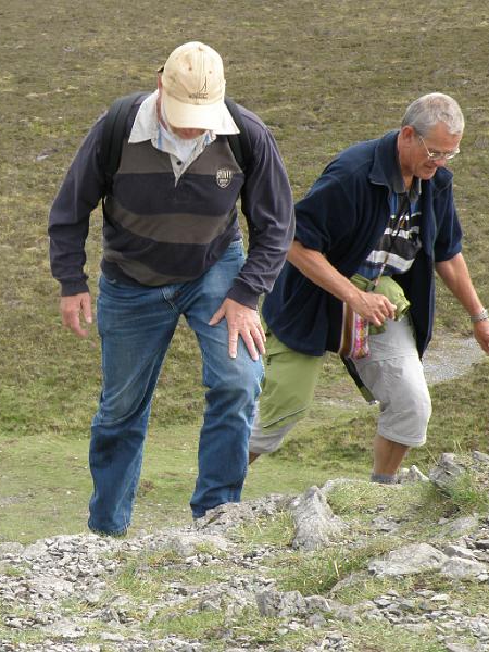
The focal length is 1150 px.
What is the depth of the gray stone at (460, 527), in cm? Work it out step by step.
Edge pixels: (446, 530), (479, 522)
Physical size ≈ 16.3 cm
Apparent size = √((479 - 446)² + (530 - 522)²) = 34 px
Distance = focal length × physical size / apparent size = 1150 × 16.3 / 34 = 551.3 cm
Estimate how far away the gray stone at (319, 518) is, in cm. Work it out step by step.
Edge pixels: (315, 485), (315, 550)
Physical size ≈ 33.5 cm
Apparent size = 550 - 485 = 65 px
Distance = focal length × physical size / apparent size = 1150 × 33.5 / 65 = 592.7 cm
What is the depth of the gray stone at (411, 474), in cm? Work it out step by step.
Edge pixels: (396, 482), (429, 480)
Physical size ≈ 22.0 cm
Apparent size = √((429 - 396)² + (482 - 480)²) = 33 px
Distance = focal length × physical size / apparent size = 1150 × 22.0 / 33 = 766.7 cm
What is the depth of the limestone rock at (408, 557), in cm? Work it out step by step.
Edge pixels: (368, 568), (447, 556)
Physical size ≈ 34.1 cm
Apparent size = √((447 - 368)² + (568 - 556)²) = 80 px
Distance = focal length × physical size / apparent size = 1150 × 34.1 / 80 = 490.2 cm
